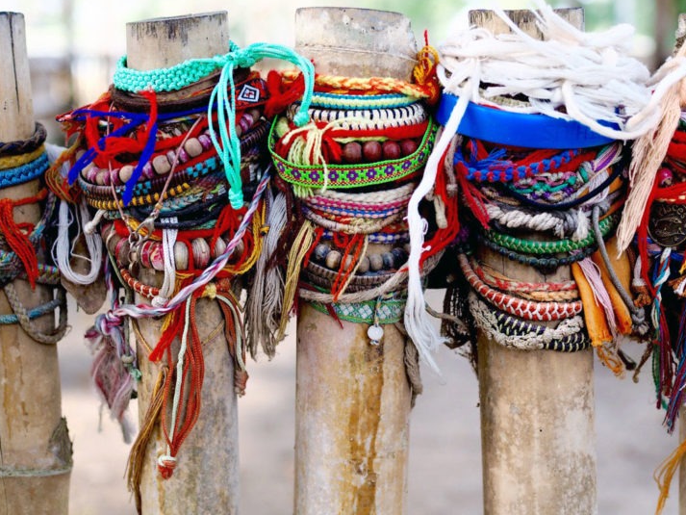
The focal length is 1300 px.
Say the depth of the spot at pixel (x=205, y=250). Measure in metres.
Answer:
Around 0.586 metres.
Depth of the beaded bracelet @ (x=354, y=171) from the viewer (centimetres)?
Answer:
Around 57.7 centimetres.
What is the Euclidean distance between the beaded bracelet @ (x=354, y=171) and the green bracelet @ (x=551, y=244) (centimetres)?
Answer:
Around 9.8 centimetres.
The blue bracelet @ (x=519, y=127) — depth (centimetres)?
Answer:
Around 58.0 centimetres.
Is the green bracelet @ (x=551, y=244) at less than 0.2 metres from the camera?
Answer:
No.
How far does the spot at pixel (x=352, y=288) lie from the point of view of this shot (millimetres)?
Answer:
Around 599 millimetres.
